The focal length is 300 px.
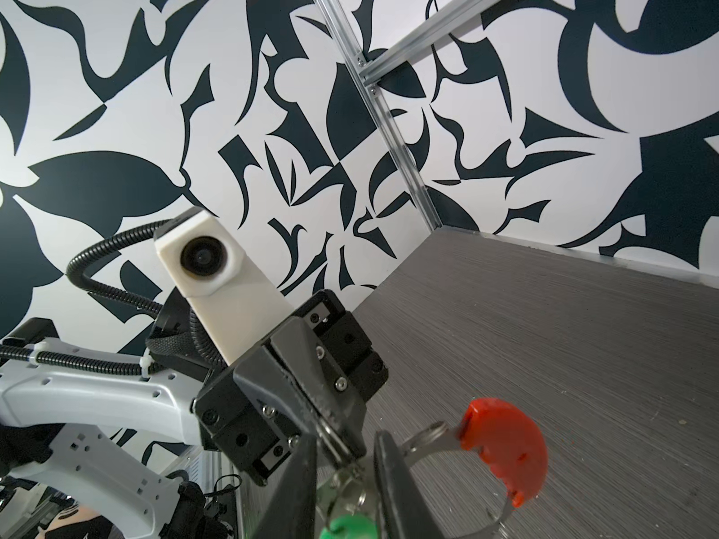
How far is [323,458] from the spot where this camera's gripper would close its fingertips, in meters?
0.02

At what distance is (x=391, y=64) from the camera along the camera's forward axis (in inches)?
24.02

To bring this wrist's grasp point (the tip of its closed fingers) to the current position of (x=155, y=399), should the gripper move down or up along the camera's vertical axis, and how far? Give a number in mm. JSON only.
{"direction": "down", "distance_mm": 56}

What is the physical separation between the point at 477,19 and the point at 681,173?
32.8 cm

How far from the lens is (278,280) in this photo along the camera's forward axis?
0.75 meters

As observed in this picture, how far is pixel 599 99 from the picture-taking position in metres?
0.40

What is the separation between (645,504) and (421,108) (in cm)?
66.0

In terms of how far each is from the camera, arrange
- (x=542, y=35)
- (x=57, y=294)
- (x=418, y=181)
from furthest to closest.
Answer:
(x=418, y=181) > (x=57, y=294) > (x=542, y=35)

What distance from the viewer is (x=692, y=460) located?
299 millimetres

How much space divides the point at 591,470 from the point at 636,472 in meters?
0.04

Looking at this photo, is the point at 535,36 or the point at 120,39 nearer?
the point at 535,36

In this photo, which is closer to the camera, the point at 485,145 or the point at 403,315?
the point at 485,145

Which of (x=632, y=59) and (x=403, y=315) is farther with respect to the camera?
(x=403, y=315)

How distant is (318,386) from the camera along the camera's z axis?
121 millimetres

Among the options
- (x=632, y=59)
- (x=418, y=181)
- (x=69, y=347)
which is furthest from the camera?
(x=418, y=181)

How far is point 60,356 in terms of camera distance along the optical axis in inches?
10.50

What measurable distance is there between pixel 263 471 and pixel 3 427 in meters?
0.30

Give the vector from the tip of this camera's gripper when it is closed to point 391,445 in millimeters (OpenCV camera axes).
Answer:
(14, -6, -11)

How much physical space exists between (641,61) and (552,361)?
0.35 metres

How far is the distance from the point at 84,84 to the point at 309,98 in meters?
0.41

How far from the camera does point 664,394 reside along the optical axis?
345 mm

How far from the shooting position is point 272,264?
2.413 feet

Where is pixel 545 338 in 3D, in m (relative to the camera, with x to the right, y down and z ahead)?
(0.276, 0.097, 0.460)

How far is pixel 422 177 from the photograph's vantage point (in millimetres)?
823

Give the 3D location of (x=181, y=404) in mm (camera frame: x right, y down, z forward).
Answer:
(-157, 111, 257)

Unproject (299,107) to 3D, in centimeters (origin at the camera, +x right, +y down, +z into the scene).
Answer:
(-14.0, -34.5, 68.2)

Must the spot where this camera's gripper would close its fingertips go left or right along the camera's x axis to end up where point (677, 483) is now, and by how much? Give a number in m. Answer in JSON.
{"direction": "right", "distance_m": 0.303}
